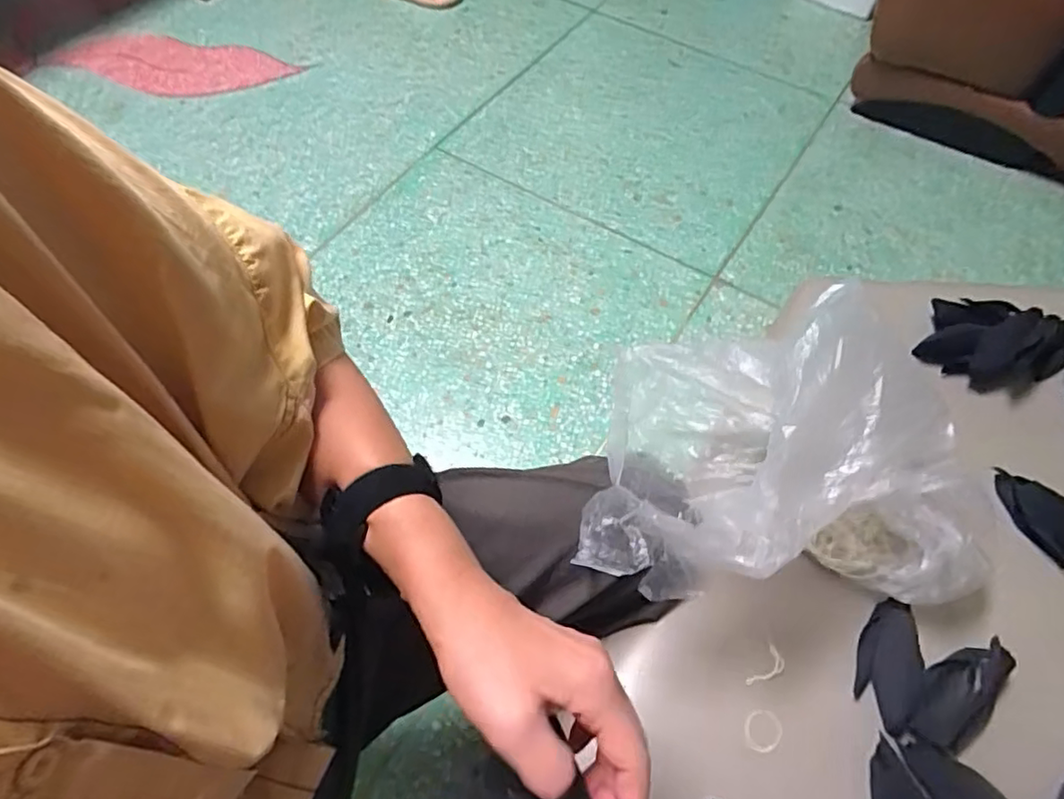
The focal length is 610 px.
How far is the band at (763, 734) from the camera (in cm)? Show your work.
Edge pixels: (763, 709), (763, 753)
Real span ≈ 3.5 cm
Span in pixels = 753 − 709 = 44 px
Distance from the camera = focal length × real span ÷ span in pixels = 610 × 3.5 ÷ 44 = 48.5 cm
